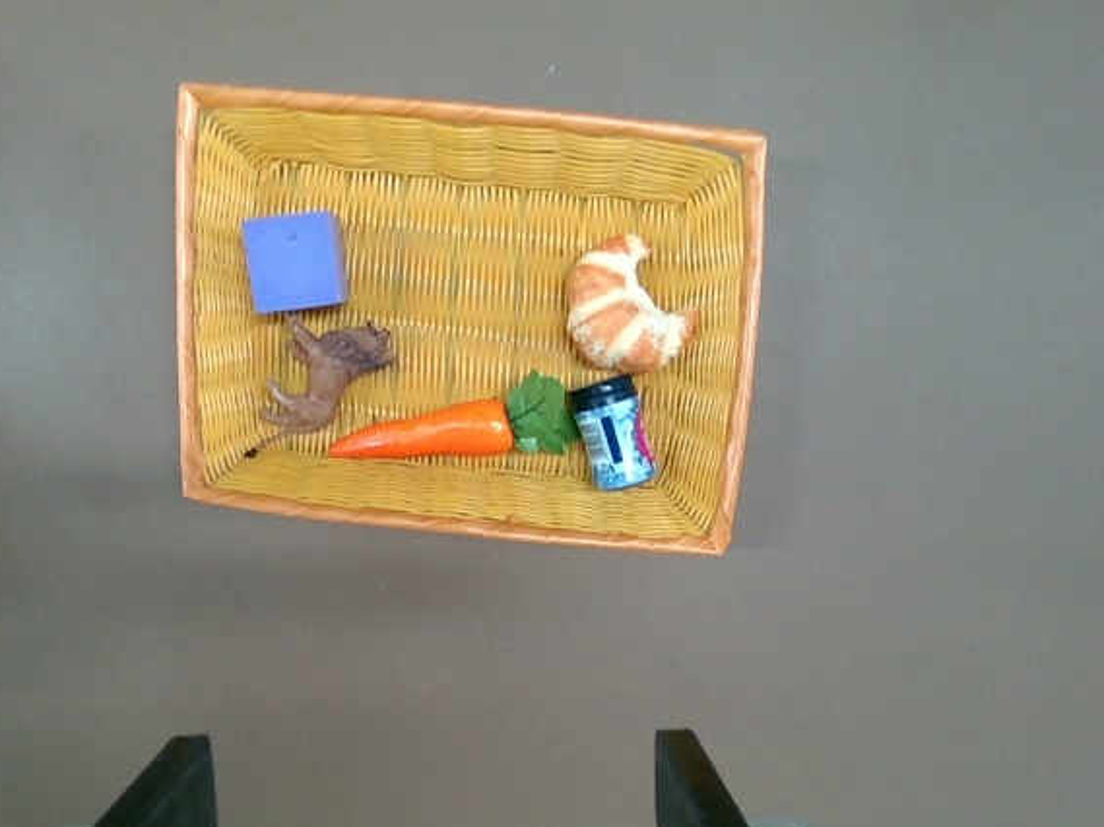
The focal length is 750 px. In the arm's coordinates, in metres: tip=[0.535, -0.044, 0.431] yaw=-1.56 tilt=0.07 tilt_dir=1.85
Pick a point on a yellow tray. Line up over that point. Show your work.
Yellow tray: at (462, 113)
Going straight down, the gripper lands at: (503, 474)
Error right in the image ≈ -0.023 m
Error up in the image ≈ 0.246 m
Image right, in the arm's axes = (cos(yaw), sin(yaw)) = (cos(-1.56), sin(-1.56)) = (0.011, -1.000)
Image up, in the arm's axes = (-sin(yaw), cos(yaw)) = (1.000, 0.011)
Move = error right * image right + error up * image up = -0.023 * (0.011, -1.000) + 0.246 * (1.000, 0.011) = (0.246, 0.026) m
Goal = tip + move = (0.535, -0.044) + (0.246, 0.026) = (0.781, -0.018) m
Length of the move = sqrt(0.246^2 + 0.026^2) = 0.247 m
Lined up before the move (within 0.02 m)? 0.247 >= 0.02, so no
